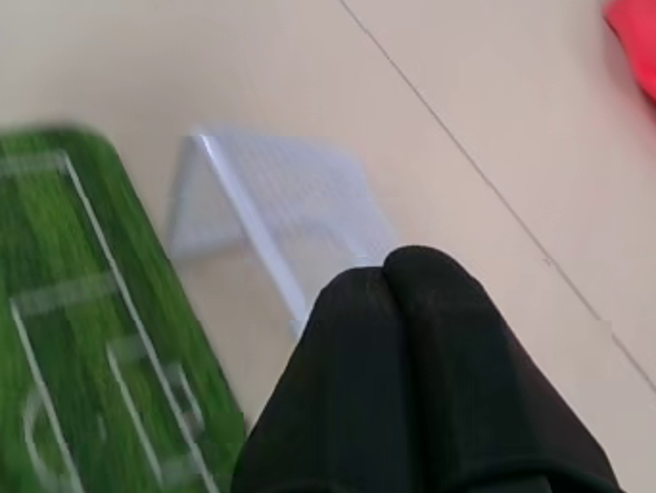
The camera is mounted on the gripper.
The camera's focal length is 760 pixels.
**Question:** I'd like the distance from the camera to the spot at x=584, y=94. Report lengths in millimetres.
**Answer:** 394 millimetres

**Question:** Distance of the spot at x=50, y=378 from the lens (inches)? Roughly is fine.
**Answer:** 7 inches

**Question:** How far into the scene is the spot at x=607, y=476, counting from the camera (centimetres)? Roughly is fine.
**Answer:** 6 centimetres

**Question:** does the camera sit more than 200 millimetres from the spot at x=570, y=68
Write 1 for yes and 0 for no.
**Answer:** 1

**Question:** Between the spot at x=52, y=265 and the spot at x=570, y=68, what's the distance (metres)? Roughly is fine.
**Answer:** 0.31 metres

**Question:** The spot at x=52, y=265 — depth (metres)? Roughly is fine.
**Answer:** 0.20 metres

